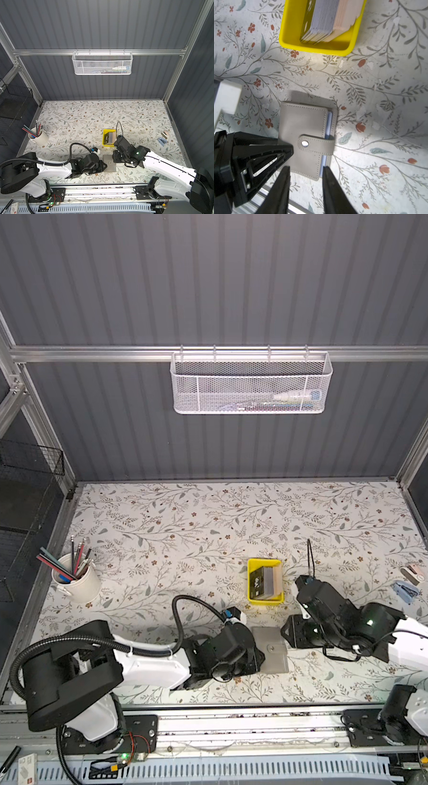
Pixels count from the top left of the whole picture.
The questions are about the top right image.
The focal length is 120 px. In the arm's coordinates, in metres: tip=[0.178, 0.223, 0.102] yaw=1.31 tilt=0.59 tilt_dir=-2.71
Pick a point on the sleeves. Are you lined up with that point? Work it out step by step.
Sleeves: at (329, 126)
Spot straight below the gripper: (327, 142)
Gap right in the picture ≈ 0.003 m
Gap up in the picture ≈ 0.020 m
Picture right, in the arm's axes = (cos(yaw), sin(yaw)) = (cos(1.31), sin(1.31)) = (0.258, 0.966)
Picture up, in the arm's axes = (-sin(yaw), cos(yaw)) = (-0.966, 0.258)
Move = gap right × picture right + gap up × picture up = 0.003 × (0.258, 0.966) + 0.020 × (-0.966, 0.258) = (-0.019, 0.008) m
Goal = tip + move = (0.178, 0.223) + (-0.019, 0.008) = (0.159, 0.231) m
Distance to move = √((-0.019)² + 0.008²) = 0.021 m
Lined up (within 0.02 m)? 0.021 ≥ 0.02, so no
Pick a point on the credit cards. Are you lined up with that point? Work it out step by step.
Credit cards: at (326, 18)
Spot straight below the gripper: (327, 142)
Gap right in the picture ≈ 0.007 m
Gap up in the picture ≈ 0.135 m
Picture right, in the arm's axes = (cos(yaw), sin(yaw)) = (cos(1.31), sin(1.31)) = (0.258, 0.966)
Picture up, in the arm's axes = (-sin(yaw), cos(yaw)) = (-0.966, 0.258)
Move = gap right × picture right + gap up × picture up = 0.007 × (0.258, 0.966) + 0.135 × (-0.966, 0.258) = (-0.129, 0.042) m
Goal = tip + move = (0.178, 0.223) + (-0.129, 0.042) = (0.049, 0.265) m
Distance to move = √((-0.129)² + 0.042²) = 0.136 m
Lined up (within 0.02 m)? 0.136 ≥ 0.02, so no
